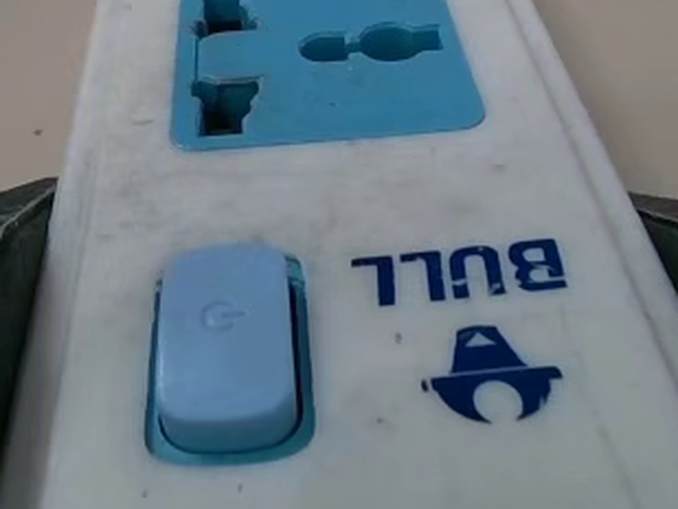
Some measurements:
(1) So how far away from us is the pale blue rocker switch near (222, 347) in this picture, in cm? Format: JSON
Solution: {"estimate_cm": 6.6}
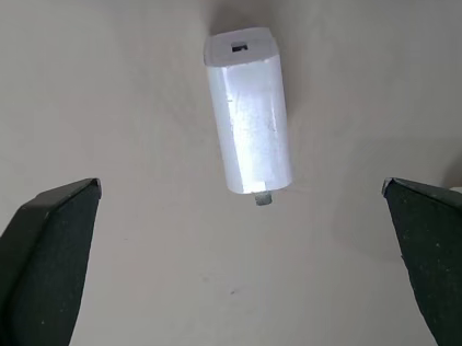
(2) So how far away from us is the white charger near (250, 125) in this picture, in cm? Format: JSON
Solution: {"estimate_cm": 13.4}
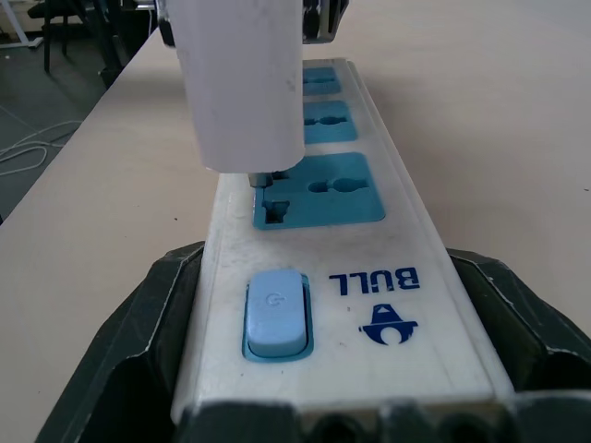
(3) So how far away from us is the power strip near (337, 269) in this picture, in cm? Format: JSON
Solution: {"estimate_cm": 7.5}
